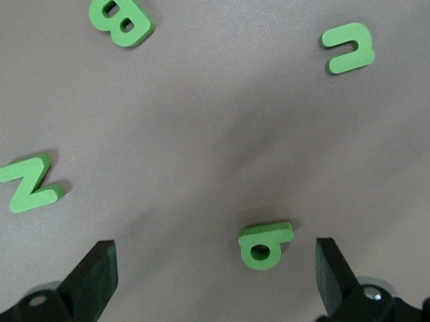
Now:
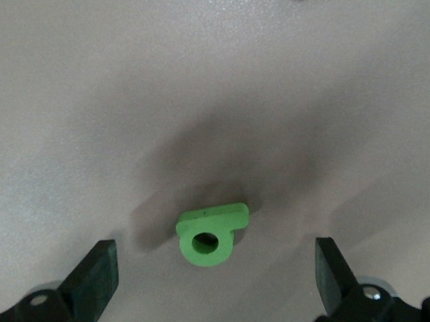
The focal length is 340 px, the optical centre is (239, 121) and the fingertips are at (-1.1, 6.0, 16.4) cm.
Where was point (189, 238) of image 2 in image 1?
[248, 248]
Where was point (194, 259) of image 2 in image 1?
[251, 264]
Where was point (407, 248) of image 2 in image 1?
[412, 258]
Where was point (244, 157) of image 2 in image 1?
[290, 188]
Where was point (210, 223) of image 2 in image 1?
[264, 237]
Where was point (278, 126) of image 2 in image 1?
[315, 165]
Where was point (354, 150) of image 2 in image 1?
[373, 184]
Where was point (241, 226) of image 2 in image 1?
[287, 239]
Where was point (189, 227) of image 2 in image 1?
[248, 240]
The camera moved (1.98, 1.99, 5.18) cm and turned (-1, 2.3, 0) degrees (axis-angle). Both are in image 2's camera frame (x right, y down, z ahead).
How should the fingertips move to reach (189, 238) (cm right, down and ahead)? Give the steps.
Same point in image 1: (248, 248)
Lens distortion: small
Without the rotation = (248, 248) rotated by (1, -2.3, 0) degrees = (234, 241)
Disparity in x = 234 - 189 = 45 px
Pixels from centre = 234 - 239 = -5 px
Depth = (focal length × move right - pixels from centre × move ahead) / disparity = (340 × 1.98 - (-5) × 5.18) / 45 = (673.2 - (-25.9)) / 45 = 699.1 / 45 = 15.5 cm
Right of the camera = (x - centre x) × depth / focal length = (189 - 239) × 15.5 / 340 = -2.3 cm
Down from the camera = (y - centre y) × depth / focal length = (238 - 121) × 15.5 / 340 = 5.3 cm
From the fingertips = (right, down, depth) - fingertips = (-2.3, 5.3, 15.5) - (-1.1, 6.0, 16.4) = (-1.2, -0.7, -0.9) cm
If I closed now, would that point be between the fingertips? yes
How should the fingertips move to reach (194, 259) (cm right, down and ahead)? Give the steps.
Same point in image 1: (251, 264)
Lens distortion: small
Without the rotation = (251, 264) rotated by (1, -2.3, 0) degrees = (237, 257)
Disparity in x = 237 - 194 = 43 px
Pixels from centre = 237 - 239 = -2 px
Depth = (focal length × move right - pixels from centre × move ahead) / disparity = (340 × 1.98 - (-2) × 5.18) / 43 = (673.2 - (-10.36)) / 43 = 683.56 / 43 = 15.9 cm
Right of the camera = (x - centre x) × depth / focal length = (194 - 239) × 15.9 / 340 = -2.1 cm
Down from the camera = (y - centre y) × depth / focal length = (259 - 121) × 15.9 / 340 = 6.5 cm
From the fingertips = (right, down, depth) - fingertips = (-2.1, 6.5, 15.9) - (-1.1, 6.0, 16.4) = (-1.0, 0.5, -0.5) cm
If I closed now, would that point be between the fingertips? yes
